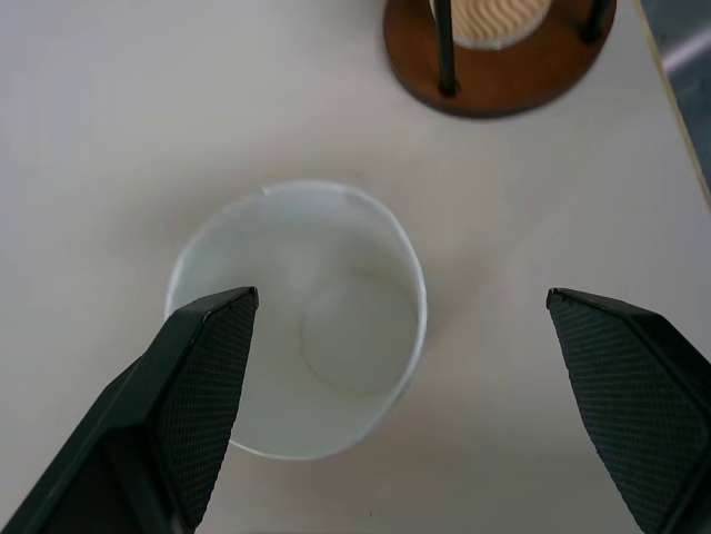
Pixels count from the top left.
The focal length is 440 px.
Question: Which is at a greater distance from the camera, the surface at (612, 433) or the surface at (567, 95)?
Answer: The surface at (567, 95).

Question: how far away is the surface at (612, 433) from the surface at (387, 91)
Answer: Roughly 7.4 in.

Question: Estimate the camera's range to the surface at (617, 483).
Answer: Roughly 3.1 in.

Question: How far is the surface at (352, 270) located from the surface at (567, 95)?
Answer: Roughly 5.1 in.

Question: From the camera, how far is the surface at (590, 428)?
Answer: Roughly 3.4 in.

